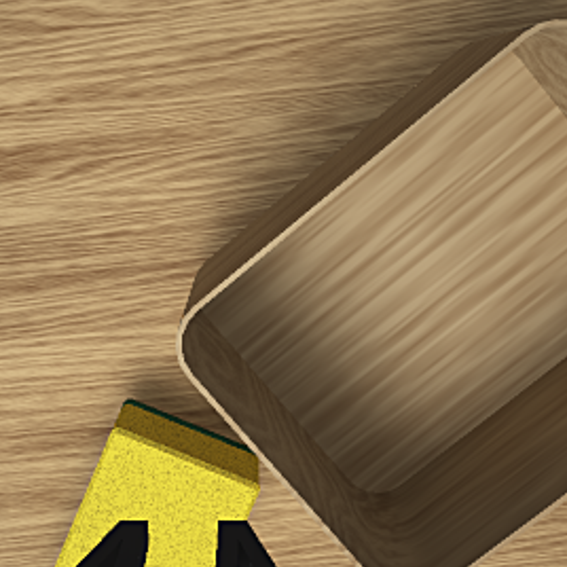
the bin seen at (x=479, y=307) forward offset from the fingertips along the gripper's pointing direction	24.8 centimetres
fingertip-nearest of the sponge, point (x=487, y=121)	the sponge
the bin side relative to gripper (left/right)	right
